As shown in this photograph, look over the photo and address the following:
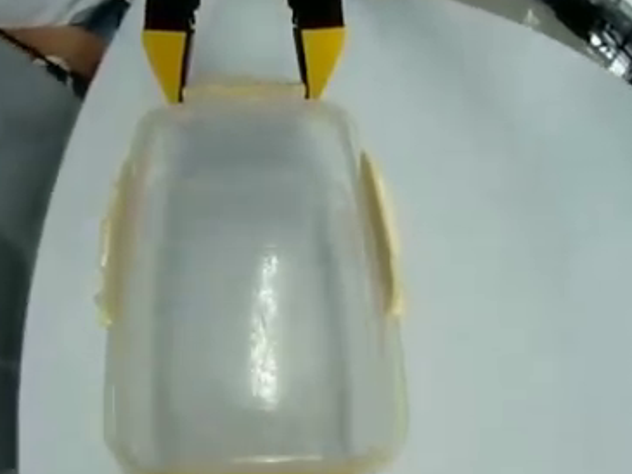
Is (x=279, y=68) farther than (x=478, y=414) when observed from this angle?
Yes

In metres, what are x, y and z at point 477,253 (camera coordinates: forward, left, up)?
(0.262, -0.123, -0.007)

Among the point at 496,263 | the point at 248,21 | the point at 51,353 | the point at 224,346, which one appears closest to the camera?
the point at 224,346

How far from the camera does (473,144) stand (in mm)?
322

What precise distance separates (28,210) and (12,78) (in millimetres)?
145

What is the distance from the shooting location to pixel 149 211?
189mm

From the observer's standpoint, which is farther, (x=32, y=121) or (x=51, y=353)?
(x=32, y=121)

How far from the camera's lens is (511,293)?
0.823ft

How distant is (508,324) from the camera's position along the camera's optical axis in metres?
0.238

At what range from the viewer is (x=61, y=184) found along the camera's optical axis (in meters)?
0.250

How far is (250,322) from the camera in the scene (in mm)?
167

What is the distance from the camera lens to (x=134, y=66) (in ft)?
1.080

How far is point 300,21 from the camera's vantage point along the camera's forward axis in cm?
15.4

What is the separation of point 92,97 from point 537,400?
0.468m

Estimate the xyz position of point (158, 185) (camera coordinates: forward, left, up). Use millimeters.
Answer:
(196, 88, 32)

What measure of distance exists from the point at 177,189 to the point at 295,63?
0.719 feet

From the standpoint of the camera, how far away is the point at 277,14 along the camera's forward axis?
1.318 ft

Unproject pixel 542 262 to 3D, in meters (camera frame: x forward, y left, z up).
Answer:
(0.271, -0.194, -0.010)

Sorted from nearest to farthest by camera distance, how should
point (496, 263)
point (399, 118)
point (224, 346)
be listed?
point (224, 346), point (496, 263), point (399, 118)

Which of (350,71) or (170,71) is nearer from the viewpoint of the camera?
(170,71)

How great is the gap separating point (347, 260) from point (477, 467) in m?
0.160

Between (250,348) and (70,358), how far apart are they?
0.432 feet

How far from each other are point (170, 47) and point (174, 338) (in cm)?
14.3
